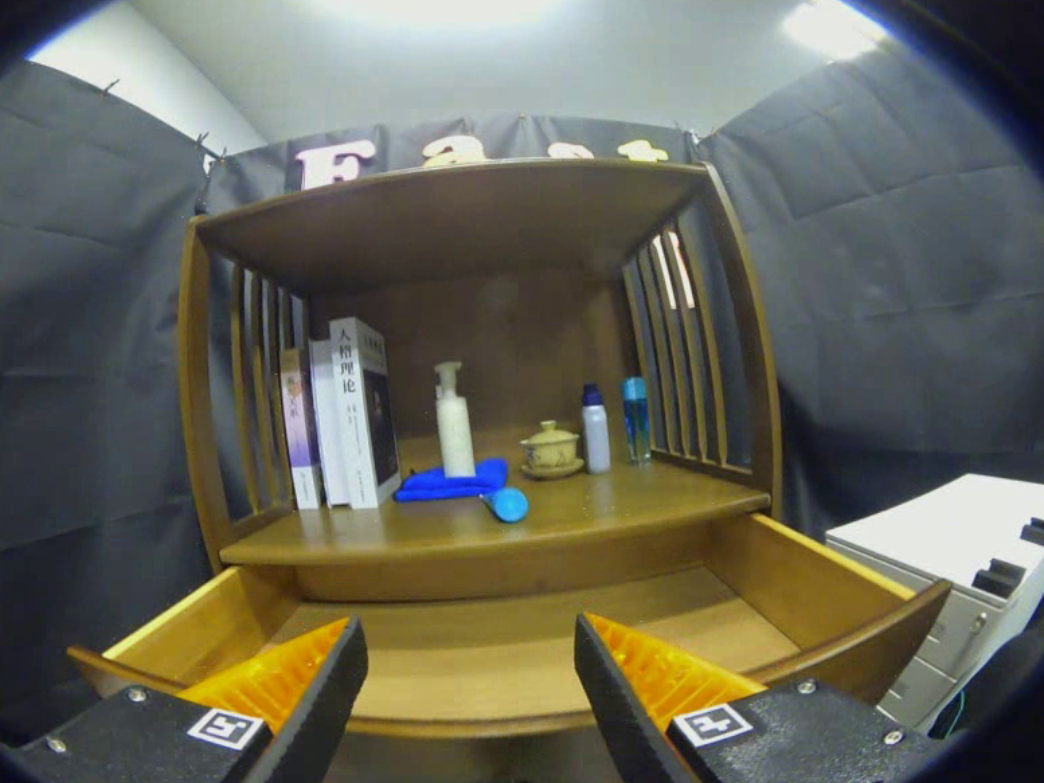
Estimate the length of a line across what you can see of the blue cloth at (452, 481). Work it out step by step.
Real size ≈ 14.7 cm
Opposite edges: (397, 491), (507, 473)
Size in pixels = √((507 - 397)² + (491 - 473)²) = 111 px
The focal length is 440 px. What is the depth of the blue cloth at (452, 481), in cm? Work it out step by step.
Distance = focal length · real size / size in pixels = 440 · 14.7 / 111 = 58.3 cm
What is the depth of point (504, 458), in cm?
70.5
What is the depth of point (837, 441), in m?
0.840
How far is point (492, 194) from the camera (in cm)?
37.8
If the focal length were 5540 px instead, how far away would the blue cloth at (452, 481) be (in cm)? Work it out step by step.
Distance = focal length · real size / size in pixels = 5540 · 14.7 / 111 = 733.7 cm
